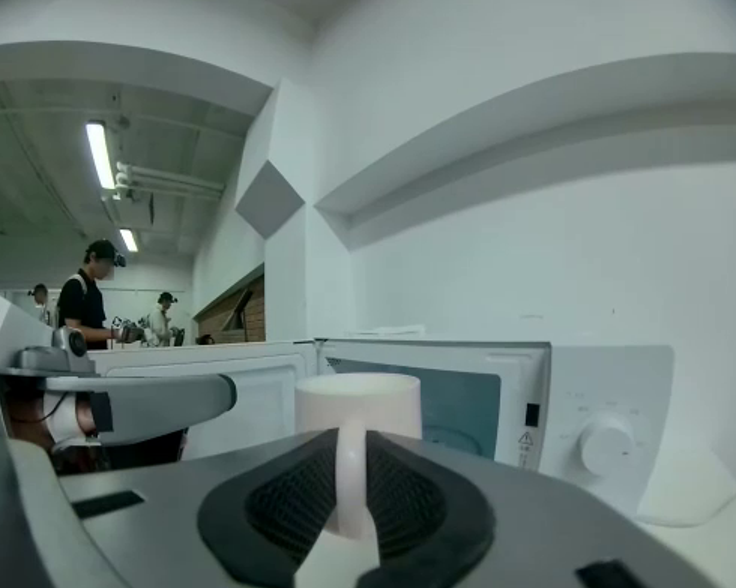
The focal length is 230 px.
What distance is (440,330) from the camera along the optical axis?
1.969 ft

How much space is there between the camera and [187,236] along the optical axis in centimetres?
390.7

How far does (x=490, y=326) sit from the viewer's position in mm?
509

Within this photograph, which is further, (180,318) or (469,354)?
(180,318)

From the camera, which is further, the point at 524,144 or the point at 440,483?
the point at 524,144

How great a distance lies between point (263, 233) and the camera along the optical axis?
3.378 ft

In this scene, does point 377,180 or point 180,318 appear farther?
point 180,318

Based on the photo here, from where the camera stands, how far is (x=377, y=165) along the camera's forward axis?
0.611m

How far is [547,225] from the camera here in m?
0.432

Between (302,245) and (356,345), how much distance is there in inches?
22.02

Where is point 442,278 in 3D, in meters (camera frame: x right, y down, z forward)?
(0.203, -0.045, 0.609)

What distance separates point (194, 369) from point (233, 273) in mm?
1750

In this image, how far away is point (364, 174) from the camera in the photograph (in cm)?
64.8

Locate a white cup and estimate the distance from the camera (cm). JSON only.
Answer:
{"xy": [356, 401], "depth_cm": 10.8}

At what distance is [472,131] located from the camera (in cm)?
47.0

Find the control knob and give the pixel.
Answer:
[604, 444]

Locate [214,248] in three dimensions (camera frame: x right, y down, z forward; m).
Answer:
(-1.973, -0.635, 2.587)

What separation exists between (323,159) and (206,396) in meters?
0.879

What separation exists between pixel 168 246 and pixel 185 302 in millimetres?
1381
